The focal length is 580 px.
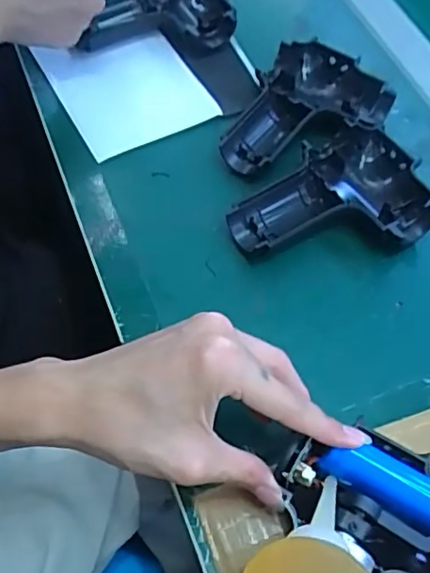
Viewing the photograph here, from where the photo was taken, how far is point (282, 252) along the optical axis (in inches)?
16.08

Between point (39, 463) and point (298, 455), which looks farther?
point (39, 463)

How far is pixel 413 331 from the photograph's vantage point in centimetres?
37.4

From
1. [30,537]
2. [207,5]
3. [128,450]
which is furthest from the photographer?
[207,5]

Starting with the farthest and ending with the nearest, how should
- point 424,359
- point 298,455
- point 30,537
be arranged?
point 30,537 > point 424,359 > point 298,455

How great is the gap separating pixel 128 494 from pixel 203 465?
0.22 m

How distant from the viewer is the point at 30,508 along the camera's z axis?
1.383 feet

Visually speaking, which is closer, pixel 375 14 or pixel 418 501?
pixel 418 501

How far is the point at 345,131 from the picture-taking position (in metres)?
0.45

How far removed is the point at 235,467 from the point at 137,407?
5.8cm

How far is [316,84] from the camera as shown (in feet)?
1.64

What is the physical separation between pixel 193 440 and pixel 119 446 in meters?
0.03

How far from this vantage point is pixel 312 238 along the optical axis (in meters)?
0.41

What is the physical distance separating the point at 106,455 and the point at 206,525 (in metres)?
0.08

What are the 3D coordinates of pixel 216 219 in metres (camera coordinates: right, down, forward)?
(0.002, -0.045, 0.420)

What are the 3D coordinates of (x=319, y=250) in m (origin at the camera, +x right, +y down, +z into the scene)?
(0.073, -0.023, 0.411)

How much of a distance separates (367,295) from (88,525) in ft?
0.90

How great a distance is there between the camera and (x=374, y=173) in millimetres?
442

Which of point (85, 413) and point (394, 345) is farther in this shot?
point (394, 345)

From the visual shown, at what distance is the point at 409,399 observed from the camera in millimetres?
348

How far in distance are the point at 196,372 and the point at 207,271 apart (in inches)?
6.24

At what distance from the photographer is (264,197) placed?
1.352ft

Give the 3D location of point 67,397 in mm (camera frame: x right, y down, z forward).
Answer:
(-68, 52, 262)
